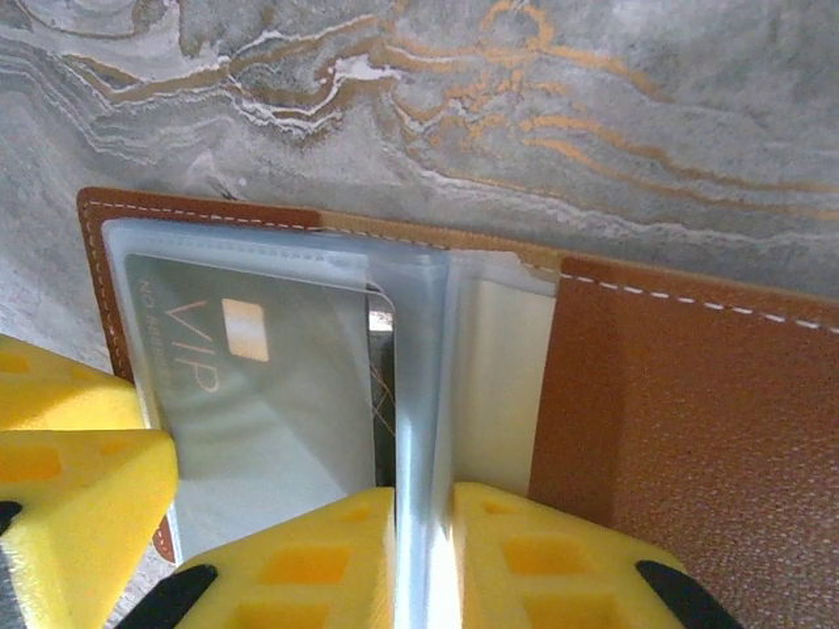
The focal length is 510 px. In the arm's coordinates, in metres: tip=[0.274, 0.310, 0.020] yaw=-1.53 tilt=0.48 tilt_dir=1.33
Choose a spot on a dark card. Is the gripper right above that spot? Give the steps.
Dark card: at (382, 393)
Where the gripper would land: (427, 508)
Gap right in the picture: about -0.006 m
Gap up in the picture: about 0.023 m
Picture right, in the arm's axes = (cos(yaw), sin(yaw)) = (cos(-1.53), sin(-1.53)) = (0.041, -0.999)
Picture up, in the arm's axes = (-sin(yaw), cos(yaw)) = (0.999, 0.041)
Move = gap right * picture right + gap up * picture up = -0.006 * (0.041, -0.999) + 0.023 * (0.999, 0.041) = (0.023, 0.007) m
Target = tip + move = (0.274, 0.310) + (0.023, 0.007) = (0.297, 0.317) m
Distance to move = sqrt(0.023^2 + 0.007^2) = 0.024 m
Lined up (within 0.02 m)? 0.024 >= 0.02, so no
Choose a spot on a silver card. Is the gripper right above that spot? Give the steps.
Silver card: at (249, 393)
Where the gripper would land: (427, 508)
Gap right in the picture: about -0.033 m
Gap up in the picture: about 0.019 m
Picture right, in the arm's axes = (cos(yaw), sin(yaw)) = (cos(-1.53), sin(-1.53)) = (0.041, -0.999)
Picture up, in the arm's axes = (-sin(yaw), cos(yaw)) = (0.999, 0.041)
Move = gap right * picture right + gap up * picture up = -0.033 * (0.041, -0.999) + 0.019 * (0.999, 0.041) = (0.018, 0.034) m
Target = tip + move = (0.274, 0.310) + (0.018, 0.034) = (0.292, 0.344) m
Distance to move = sqrt(0.018^2 + 0.034^2) = 0.038 m
Lined up (within 0.02 m)? 0.038 >= 0.02, so no
